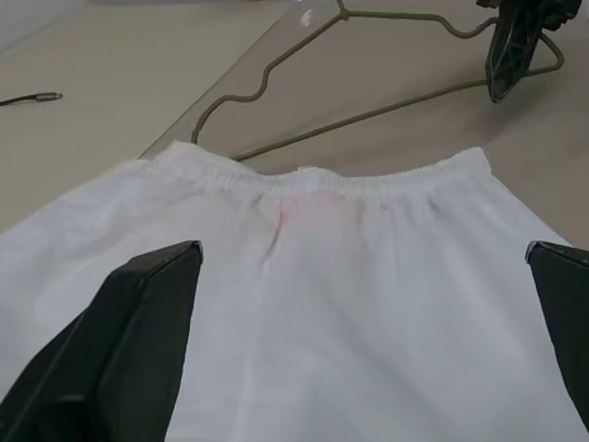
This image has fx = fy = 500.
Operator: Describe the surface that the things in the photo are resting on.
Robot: a plain beige surface
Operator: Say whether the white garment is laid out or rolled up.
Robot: laid out
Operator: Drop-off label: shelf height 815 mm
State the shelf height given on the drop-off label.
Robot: 815 mm
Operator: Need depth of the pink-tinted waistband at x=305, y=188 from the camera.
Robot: In this image, the depth of the pink-tinted waistband at x=305, y=188 is roughly 14.3 inches.
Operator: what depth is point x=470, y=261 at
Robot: The camera sees point x=470, y=261 at a depth of 11.0 inches.
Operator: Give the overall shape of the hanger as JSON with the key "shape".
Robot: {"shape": "roughly triangular, with wavy upper sides"}
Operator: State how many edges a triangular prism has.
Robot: 9 edges
